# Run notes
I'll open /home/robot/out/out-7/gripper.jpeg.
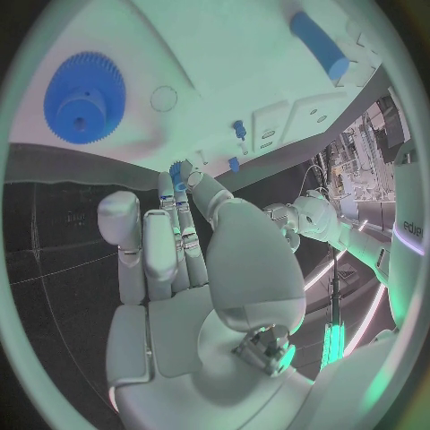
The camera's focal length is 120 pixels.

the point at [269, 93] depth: 0.101 m
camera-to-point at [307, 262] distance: 1.091 m
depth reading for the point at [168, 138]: 0.129 m
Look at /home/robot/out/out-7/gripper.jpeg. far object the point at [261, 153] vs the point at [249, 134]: the point at [261, 153]
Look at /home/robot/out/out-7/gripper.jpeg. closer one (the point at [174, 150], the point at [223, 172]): the point at [174, 150]
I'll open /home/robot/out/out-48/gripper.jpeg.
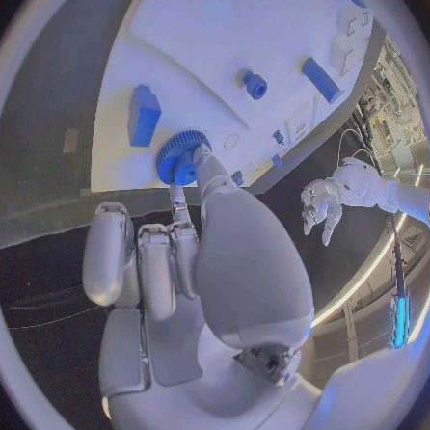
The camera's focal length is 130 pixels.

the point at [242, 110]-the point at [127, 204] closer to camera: the point at [242, 110]
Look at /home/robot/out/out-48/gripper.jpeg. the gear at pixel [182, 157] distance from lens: 0.114 m
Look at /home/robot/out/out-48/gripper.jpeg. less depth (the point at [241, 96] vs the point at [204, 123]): the point at [241, 96]
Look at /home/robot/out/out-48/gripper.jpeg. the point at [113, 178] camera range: 0.101 m
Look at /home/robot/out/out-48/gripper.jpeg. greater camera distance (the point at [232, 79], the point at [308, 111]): the point at [308, 111]
